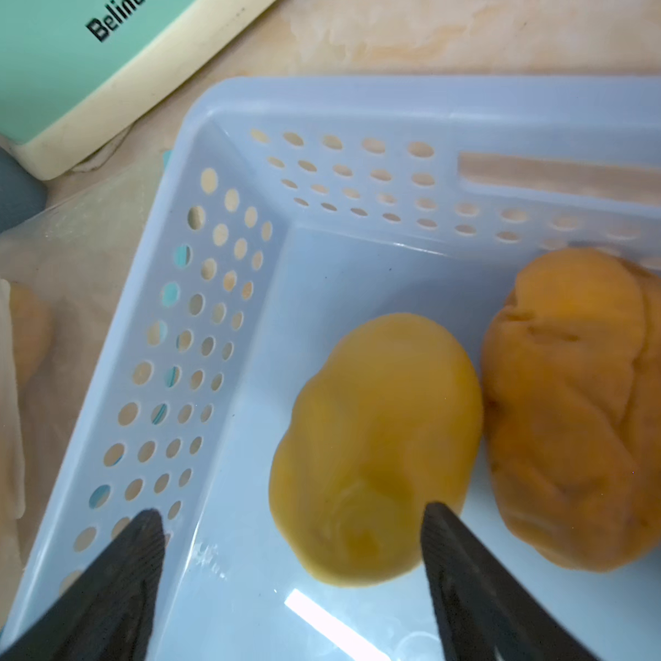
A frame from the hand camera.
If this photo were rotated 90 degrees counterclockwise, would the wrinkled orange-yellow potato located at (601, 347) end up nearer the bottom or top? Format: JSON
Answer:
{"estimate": "top"}
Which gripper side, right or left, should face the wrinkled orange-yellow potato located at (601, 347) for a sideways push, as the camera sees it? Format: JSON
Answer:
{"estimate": "right"}
